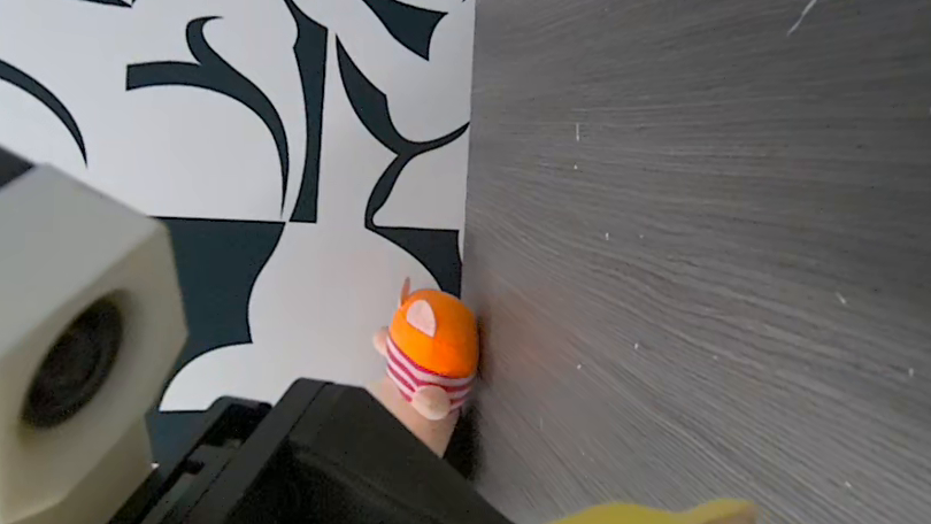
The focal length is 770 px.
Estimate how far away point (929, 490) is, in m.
0.19
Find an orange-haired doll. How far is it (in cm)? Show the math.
Location: (430, 343)
Endpoints: (377, 349), (470, 384)
Size in pixels = sqrt((470 - 377)^2 + (384 - 349)^2) = 99 px
True size ≈ 8.2 cm
Depth = focal length * true size / size in pixels = 770 * 8.2 / 99 = 63.8 cm
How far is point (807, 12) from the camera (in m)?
0.25
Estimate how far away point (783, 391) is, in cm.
25.2
